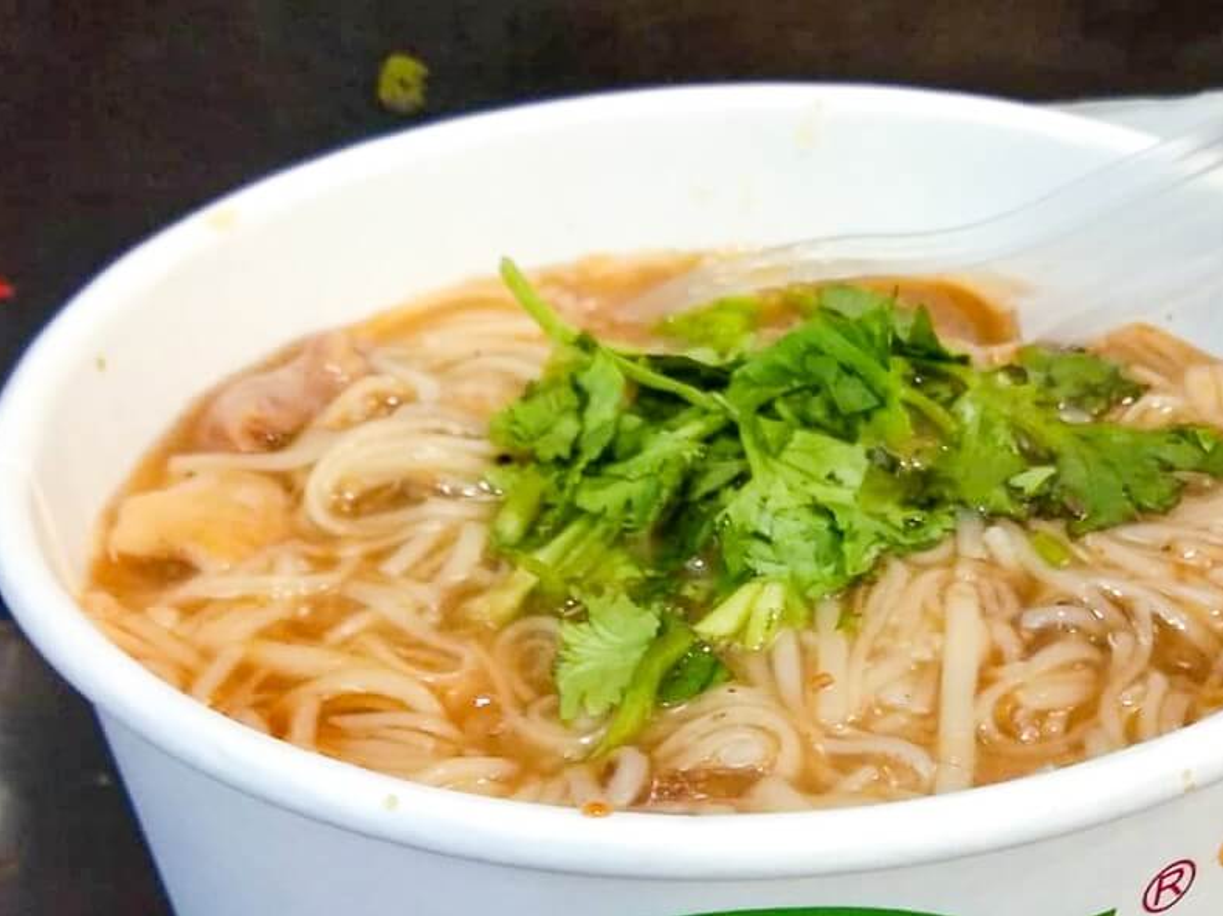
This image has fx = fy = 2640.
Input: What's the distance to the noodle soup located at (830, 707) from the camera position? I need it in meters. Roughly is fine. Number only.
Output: 0.22
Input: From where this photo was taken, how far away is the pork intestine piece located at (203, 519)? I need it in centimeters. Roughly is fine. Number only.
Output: 24
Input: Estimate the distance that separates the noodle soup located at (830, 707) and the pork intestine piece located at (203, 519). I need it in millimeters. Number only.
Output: 63
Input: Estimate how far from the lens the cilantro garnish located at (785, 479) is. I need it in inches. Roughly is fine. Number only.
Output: 9
